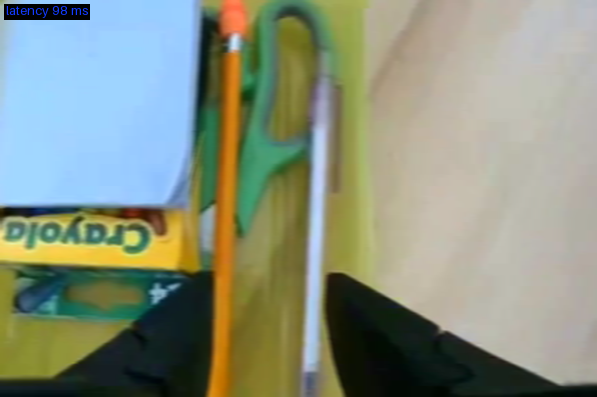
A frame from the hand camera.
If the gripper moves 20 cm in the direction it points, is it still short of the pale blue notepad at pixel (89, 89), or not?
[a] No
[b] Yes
[a] No

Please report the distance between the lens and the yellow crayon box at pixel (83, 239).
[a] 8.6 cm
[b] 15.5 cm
[b] 15.5 cm

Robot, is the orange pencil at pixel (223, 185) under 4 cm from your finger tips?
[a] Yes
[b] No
[b] No

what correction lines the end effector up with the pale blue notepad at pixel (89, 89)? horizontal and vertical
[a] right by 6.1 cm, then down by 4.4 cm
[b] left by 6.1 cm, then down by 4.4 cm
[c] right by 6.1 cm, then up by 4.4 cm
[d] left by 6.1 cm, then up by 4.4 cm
[d] left by 6.1 cm, then up by 4.4 cm

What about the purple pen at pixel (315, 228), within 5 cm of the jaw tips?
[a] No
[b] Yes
[a] No

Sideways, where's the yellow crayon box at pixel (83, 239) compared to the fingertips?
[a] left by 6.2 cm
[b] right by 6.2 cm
[a] left by 6.2 cm

